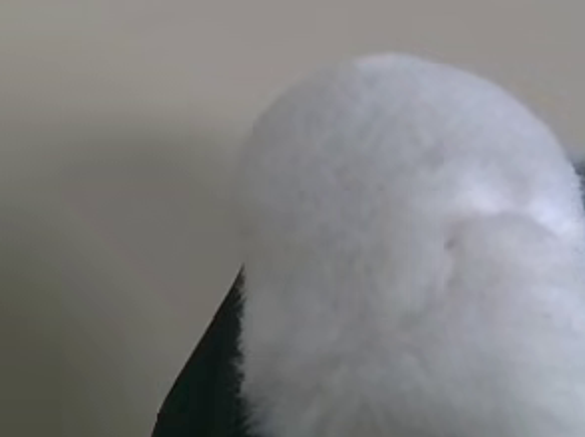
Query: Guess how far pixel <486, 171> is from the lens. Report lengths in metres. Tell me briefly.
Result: Roughly 0.070 metres.
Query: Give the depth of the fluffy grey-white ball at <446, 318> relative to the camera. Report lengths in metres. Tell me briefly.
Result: Close to 0.062 metres.
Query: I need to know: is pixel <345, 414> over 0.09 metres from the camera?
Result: No.
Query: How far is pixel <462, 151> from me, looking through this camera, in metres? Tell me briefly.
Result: 0.071 metres, roughly.
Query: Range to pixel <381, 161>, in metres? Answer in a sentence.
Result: That's 0.070 metres.
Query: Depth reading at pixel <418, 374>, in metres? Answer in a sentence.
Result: It's roughly 0.061 metres from the lens.
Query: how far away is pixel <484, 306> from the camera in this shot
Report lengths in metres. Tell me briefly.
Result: Around 0.062 metres.
